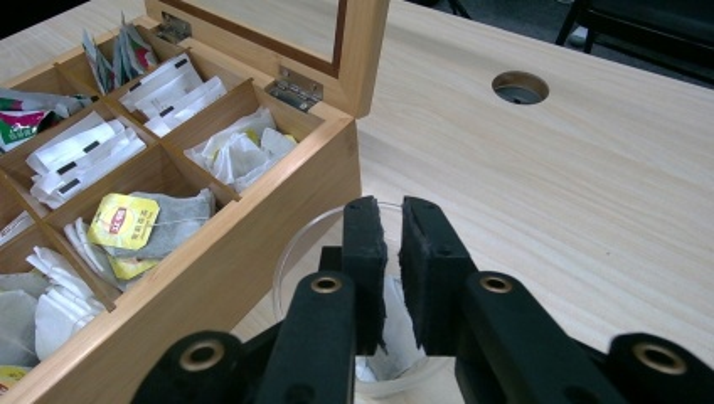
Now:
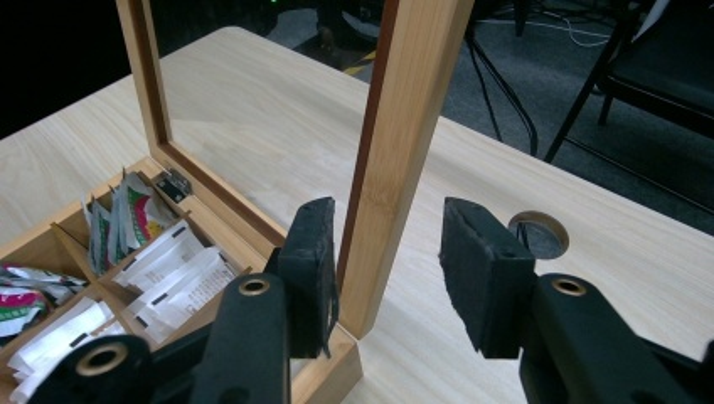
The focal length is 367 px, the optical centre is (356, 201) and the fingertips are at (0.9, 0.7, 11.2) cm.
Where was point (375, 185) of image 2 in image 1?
out of view
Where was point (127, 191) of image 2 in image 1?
[127, 37]
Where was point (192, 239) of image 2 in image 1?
[193, 75]
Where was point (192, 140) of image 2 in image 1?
out of view
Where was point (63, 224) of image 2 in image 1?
[65, 64]
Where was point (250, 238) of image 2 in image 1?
[249, 55]
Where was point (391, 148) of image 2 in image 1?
out of view
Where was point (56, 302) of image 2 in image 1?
[66, 117]
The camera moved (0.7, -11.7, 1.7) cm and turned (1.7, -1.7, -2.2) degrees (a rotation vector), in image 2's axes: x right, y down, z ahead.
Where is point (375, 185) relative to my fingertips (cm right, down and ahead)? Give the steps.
Match in image 1: out of view, so can't triangulate
Depth by eye ≈ 14.4 cm
Right of the camera = (x − centre x) × depth ÷ focal length = (375 − 356) × 14.4 ÷ 367 = 0.7 cm
Down from the camera = (y − centre y) × depth ÷ focal length = (185 − 201) × 14.4 ÷ 367 = -0.6 cm
Offset = (right, down, depth) − fingertips = (0.7, -0.6, 14.4) − (0.9, 0.7, 11.2) = (-0.2, -1.3, 3.2) cm
Between the fingers? no
